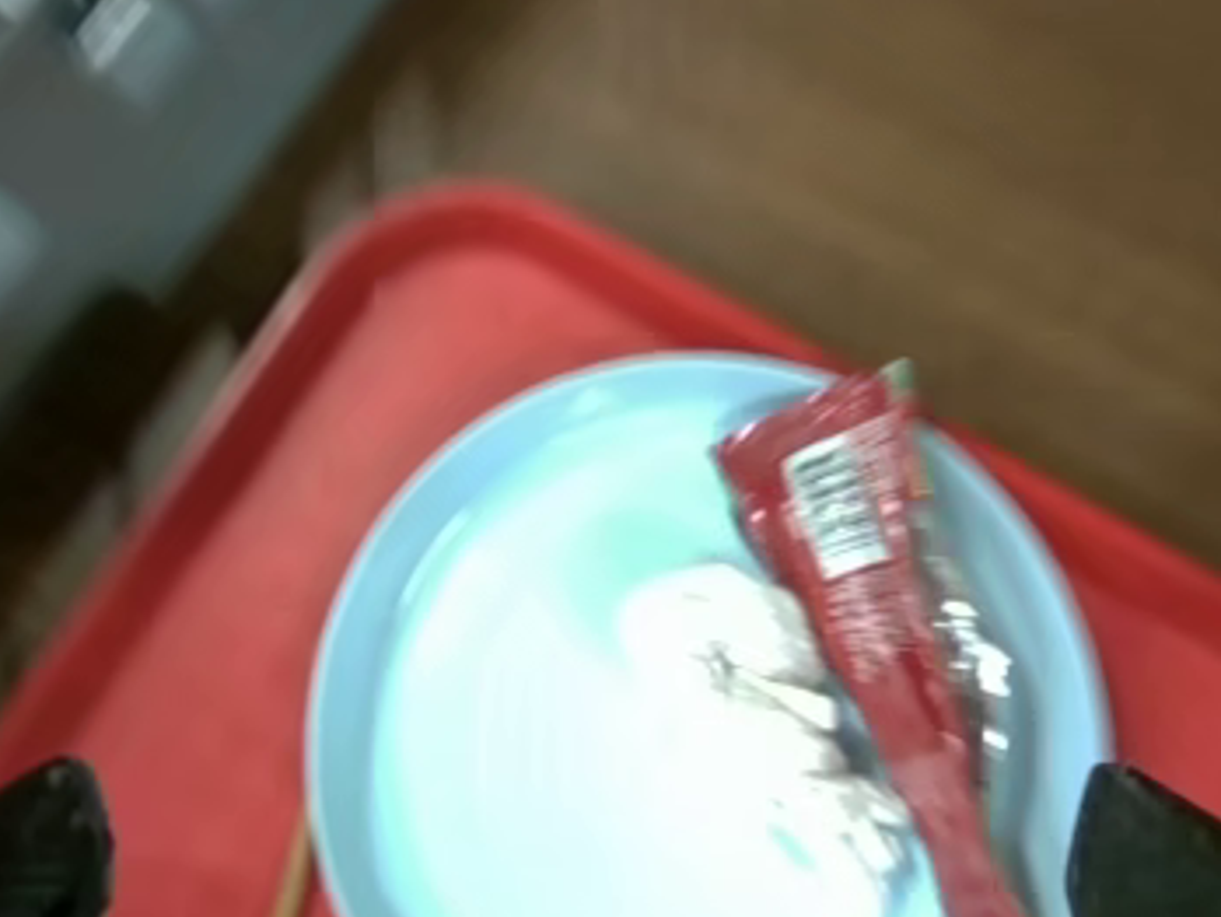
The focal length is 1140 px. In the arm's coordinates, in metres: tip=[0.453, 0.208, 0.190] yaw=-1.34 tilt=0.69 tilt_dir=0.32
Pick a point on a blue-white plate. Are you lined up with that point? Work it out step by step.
Blue-white plate: at (565, 897)
Spot straight below the gripper: (648, 738)
Offset right in the image ≈ -0.021 m
Offset up in the image ≈ -0.038 m
Image right, in the arm's axes = (cos(yaw), sin(yaw)) = (cos(-1.34), sin(-1.34)) = (0.229, -0.973)
Image up, in the arm's axes = (-sin(yaw), cos(yaw)) = (0.973, 0.229)
Move = offset right × image right + offset up × image up = -0.021 × (0.229, -0.973) + (-0.038) × (0.973, 0.229) = (-0.042, 0.012) m
Goal = tip + move = (0.453, 0.208) + (-0.042, 0.012) = (0.411, 0.220) m
Length of the move = √((-0.042)² + 0.012²) = 0.044 m
Lined up (within 0.02 m)? 0.044 ≥ 0.02, so no
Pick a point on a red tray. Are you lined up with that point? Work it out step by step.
Red tray: at (477, 295)
Spot straight below the gripper: (648, 738)
Offset right in the image ≈ -0.047 m
Offset up in the image ≈ 0.119 m
Image right, in the arm's axes = (cos(yaw), sin(yaw)) = (cos(-1.34), sin(-1.34)) = (0.229, -0.973)
Image up, in the arm's axes = (-sin(yaw), cos(yaw)) = (0.973, 0.229)
Move = offset right × image right + offset up × image up = -0.047 × (0.229, -0.973) + 0.119 × (0.973, 0.229) = (0.105, 0.073) m
Goal = tip + move = (0.453, 0.208) + (0.105, 0.073) = (0.558, 0.281) m
Length of the move = √(0.105² + 0.073²) = 0.128 m
Lined up (within 0.02 m)? 0.128 ≥ 0.02, so no
